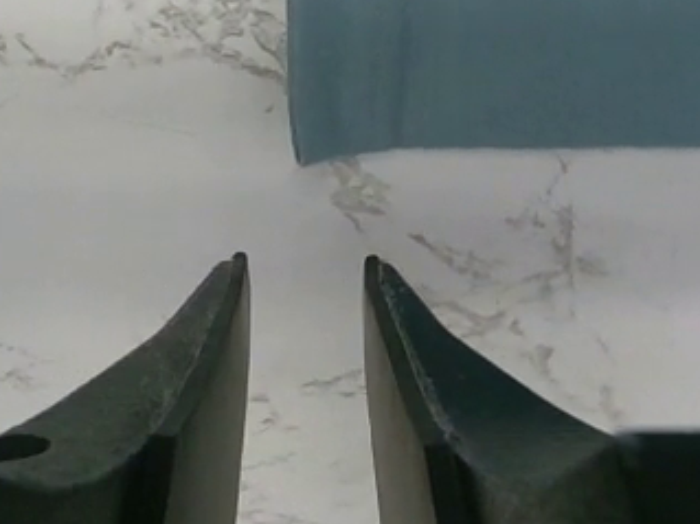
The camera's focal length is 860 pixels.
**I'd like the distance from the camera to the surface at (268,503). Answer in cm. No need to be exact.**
26cm

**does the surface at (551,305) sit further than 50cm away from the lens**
No

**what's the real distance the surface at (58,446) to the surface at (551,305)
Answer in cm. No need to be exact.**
17cm

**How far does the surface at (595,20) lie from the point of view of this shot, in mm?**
191mm

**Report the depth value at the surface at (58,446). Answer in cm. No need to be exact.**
8cm

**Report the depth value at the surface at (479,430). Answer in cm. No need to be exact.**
8cm

